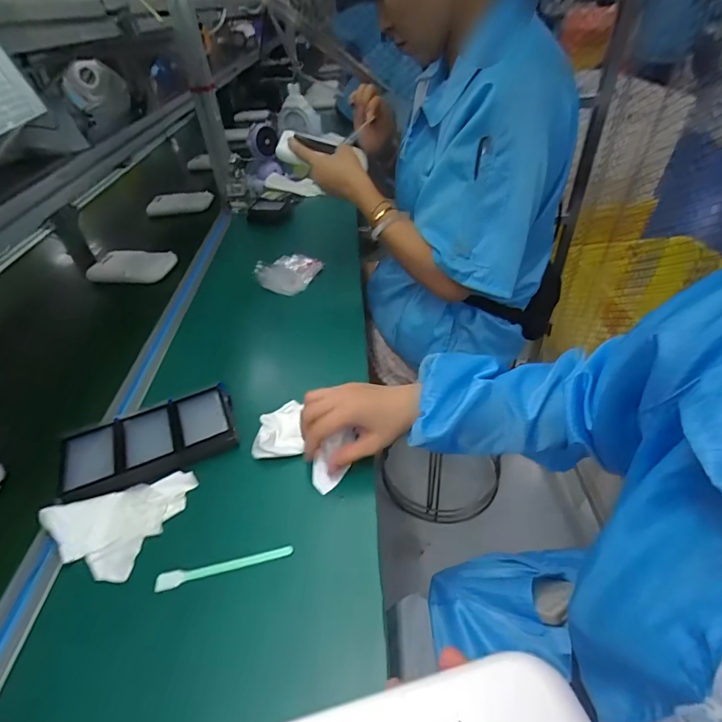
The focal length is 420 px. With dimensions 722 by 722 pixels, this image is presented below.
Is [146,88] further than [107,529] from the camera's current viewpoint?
Yes

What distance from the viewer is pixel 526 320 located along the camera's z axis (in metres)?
0.831

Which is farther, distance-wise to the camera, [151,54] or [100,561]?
[151,54]

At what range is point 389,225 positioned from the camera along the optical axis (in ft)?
2.065

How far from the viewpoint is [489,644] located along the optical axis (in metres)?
0.407

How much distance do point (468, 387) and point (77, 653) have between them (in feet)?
1.382

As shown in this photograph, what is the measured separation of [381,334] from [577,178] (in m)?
0.758

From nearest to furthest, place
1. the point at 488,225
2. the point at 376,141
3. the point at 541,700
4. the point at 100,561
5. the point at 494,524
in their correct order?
the point at 541,700 → the point at 100,561 → the point at 488,225 → the point at 376,141 → the point at 494,524

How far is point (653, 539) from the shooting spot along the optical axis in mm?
234

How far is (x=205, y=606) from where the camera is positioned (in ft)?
1.324

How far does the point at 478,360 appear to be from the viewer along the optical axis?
1.487 ft

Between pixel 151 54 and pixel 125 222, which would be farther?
pixel 125 222

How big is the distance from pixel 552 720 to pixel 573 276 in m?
1.229

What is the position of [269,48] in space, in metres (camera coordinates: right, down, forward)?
(-0.423, -1.440, 1.924)

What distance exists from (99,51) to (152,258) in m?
0.407

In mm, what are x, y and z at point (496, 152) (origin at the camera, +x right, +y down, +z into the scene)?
(174, -268, 537)

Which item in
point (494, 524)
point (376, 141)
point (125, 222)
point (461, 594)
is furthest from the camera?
point (125, 222)

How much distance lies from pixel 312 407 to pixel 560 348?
3.708ft

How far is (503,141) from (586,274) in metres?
0.836

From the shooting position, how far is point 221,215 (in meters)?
1.037

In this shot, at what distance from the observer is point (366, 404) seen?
1.382 ft

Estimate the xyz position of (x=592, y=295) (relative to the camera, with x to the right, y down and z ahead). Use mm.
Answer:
(701, -197, 1260)

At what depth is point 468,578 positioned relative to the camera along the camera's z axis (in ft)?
1.612
